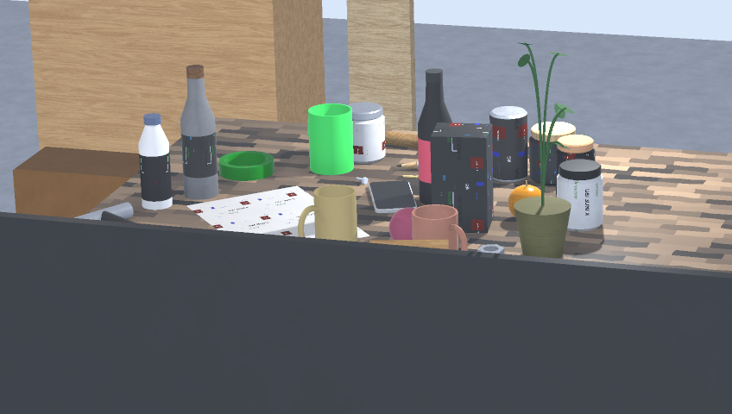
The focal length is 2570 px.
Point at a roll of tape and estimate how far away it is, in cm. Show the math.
Location: (249, 159)
Edge pixels: (219, 166), (274, 166)
Apparent size = 274 - 219 = 55 px
Real size ~ 9.6 cm
Distance = focal length * real size / apparent size = 2570 * 9.6 / 55 = 448.6 cm
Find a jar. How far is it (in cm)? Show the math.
Location: (582, 192)
Edge pixels: (580, 159), (580, 230)
Apparent size = 230 - 159 = 71 px
Real size ~ 11.8 cm
Distance = focal length * real size / apparent size = 2570 * 11.8 / 71 = 427.1 cm
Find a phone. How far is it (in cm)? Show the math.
Location: (391, 196)
Edge pixels: (372, 198), (412, 194)
Apparent size = sqrt((412 - 372)**2 + (198 - 194)**2) = 40 px
Real size ~ 7.0 cm
Distance = focal length * real size / apparent size = 2570 * 7.0 / 40 = 449.8 cm
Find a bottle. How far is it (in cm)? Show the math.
Location: (154, 165)
Edge pixels: (152, 113), (157, 208)
Apparent size = sqrt((157 - 152)**2 + (208 - 113)**2) = 95 px
Real size ~ 16.7 cm
Distance = focal length * real size / apparent size = 2570 * 16.7 / 95 = 451.8 cm
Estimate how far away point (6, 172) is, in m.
7.622
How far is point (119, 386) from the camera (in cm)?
399.0
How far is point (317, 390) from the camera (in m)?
3.884
